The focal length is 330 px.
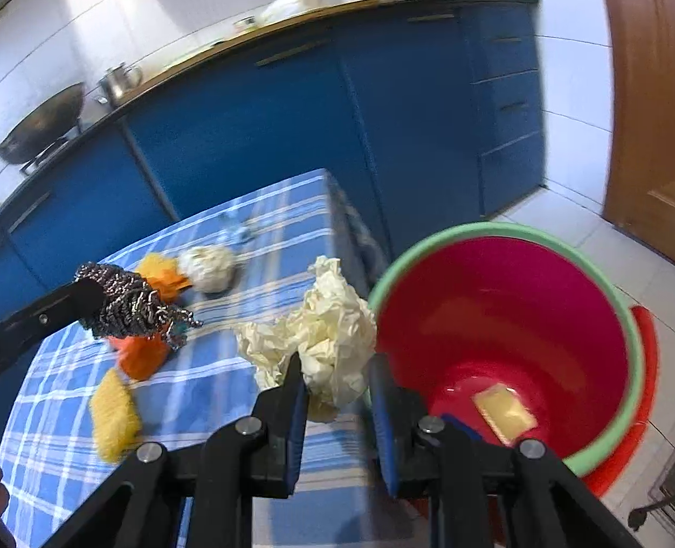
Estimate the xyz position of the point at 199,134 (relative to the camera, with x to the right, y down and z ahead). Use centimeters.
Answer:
(-27.8, -28.0, 58.2)

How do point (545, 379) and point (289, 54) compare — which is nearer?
point (545, 379)

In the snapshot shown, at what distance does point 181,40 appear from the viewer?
31.49 inches

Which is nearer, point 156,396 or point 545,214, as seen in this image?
point 156,396

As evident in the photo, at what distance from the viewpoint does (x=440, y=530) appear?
46mm

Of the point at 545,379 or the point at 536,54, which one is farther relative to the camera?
the point at 536,54

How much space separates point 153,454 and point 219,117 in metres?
0.659

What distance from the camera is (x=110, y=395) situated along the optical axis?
244mm

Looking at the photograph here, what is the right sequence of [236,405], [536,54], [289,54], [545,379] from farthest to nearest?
[536,54] → [289,54] → [545,379] → [236,405]

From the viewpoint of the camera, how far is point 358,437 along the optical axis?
18.8 cm

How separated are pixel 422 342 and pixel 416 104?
25.31 inches

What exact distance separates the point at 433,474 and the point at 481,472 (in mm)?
11

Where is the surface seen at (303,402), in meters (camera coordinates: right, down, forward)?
(-0.011, 0.041, 0.098)

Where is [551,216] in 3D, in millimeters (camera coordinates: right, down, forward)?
(798, -216, 1037)

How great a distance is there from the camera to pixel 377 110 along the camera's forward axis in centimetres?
71.7

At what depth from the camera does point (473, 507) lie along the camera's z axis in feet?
0.159

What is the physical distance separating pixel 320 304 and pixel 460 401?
1.270 ft

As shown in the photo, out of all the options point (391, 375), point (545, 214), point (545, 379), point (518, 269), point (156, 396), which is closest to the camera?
point (391, 375)

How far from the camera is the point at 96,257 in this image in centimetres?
59.9

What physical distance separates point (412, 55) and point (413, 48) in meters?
0.018

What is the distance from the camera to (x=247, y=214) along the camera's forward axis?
463 millimetres

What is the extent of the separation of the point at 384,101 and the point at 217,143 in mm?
400

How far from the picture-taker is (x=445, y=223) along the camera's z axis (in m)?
1.009
